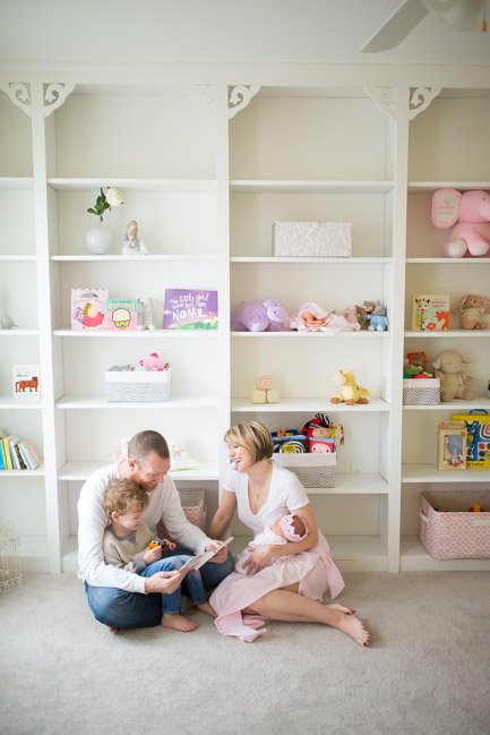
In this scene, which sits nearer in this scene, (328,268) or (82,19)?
(82,19)

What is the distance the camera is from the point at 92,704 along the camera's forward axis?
87.7 inches

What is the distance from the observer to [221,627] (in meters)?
2.70

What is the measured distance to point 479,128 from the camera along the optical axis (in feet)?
11.2

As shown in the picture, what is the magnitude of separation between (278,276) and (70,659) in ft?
6.94

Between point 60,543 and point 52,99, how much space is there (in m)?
2.22

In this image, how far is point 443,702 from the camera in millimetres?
2236

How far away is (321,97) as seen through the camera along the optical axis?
3385 millimetres

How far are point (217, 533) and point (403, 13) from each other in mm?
2349

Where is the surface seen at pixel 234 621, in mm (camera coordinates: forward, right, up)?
(2713, -44, -1086)

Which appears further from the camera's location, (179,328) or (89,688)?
(179,328)

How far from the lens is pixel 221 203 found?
3127mm

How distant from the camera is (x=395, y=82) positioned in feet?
10.1

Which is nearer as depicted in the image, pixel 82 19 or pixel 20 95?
pixel 82 19

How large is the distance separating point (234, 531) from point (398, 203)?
1.99m

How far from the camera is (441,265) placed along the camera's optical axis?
11.4 feet

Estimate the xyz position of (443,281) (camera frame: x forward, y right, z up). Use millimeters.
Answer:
(3500, 1095, 476)

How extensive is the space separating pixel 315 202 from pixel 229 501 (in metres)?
1.66

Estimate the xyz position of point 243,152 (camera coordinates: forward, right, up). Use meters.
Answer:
(3.41, -0.01, 1.16)

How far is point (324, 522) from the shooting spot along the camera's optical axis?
363 cm

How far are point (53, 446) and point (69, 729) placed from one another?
1.45m
